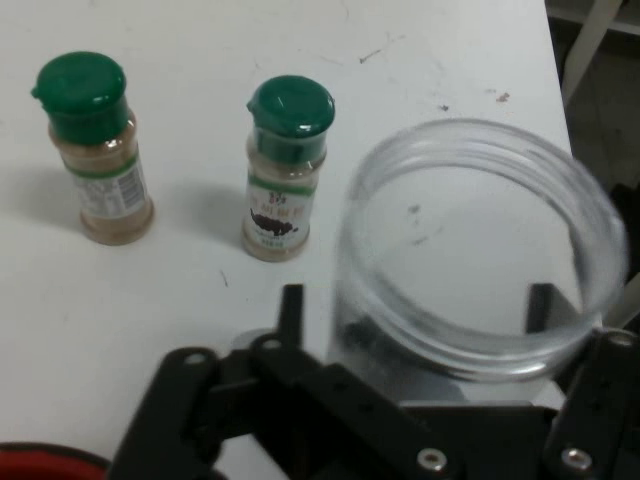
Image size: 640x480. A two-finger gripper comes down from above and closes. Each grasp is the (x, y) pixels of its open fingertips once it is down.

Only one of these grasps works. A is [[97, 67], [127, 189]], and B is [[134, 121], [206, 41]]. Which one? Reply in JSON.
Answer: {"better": "A", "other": "finger_hits_object"}

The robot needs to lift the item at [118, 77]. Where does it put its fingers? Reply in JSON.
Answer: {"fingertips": [[20, 141], [158, 116]]}

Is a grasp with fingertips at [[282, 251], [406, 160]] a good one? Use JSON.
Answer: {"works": false, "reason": "misses"}

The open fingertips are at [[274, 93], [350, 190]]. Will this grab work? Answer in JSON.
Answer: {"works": true}

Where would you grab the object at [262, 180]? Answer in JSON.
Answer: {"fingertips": [[223, 142], [352, 156]]}

